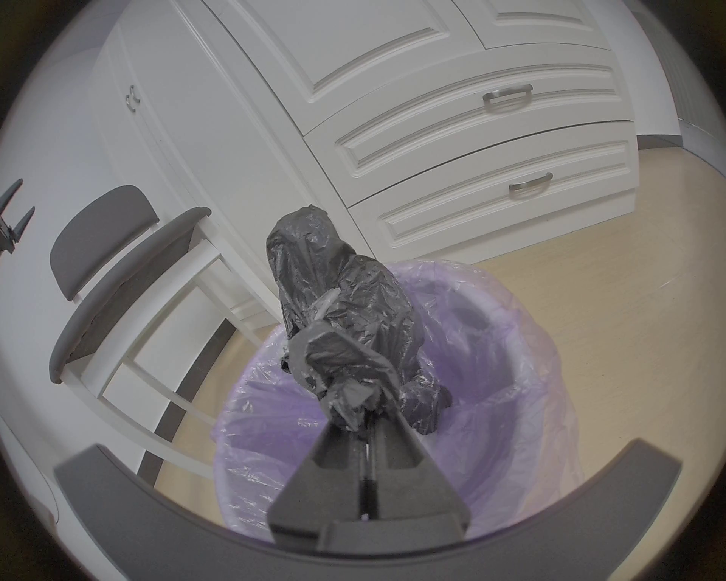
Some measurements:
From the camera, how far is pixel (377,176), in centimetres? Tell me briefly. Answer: The range from the camera to pixel (377,176) is 36.8cm.
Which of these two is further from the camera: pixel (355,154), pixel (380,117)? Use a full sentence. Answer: Of pixel (355,154) and pixel (380,117), the more remote from the camera is pixel (355,154).
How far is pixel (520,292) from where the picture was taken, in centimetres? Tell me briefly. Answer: From the viewpoint of this photo, pixel (520,292) is 33.8cm away.
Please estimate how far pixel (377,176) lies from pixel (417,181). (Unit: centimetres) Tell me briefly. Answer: Pixel (377,176) and pixel (417,181) sit about 8.3cm from each other.
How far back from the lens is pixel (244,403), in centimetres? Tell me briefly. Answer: The depth at pixel (244,403) is 15.0cm.
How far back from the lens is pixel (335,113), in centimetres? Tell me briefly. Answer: Pixel (335,113) sits 29.5cm from the camera.
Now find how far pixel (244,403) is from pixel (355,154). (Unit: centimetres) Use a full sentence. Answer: The vector from pixel (355,154) to pixel (244,403) has a length of 43.6cm.
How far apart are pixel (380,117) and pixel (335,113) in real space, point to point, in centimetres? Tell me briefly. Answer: Going straight from pixel (380,117) to pixel (335,113) covers 8.8cm.
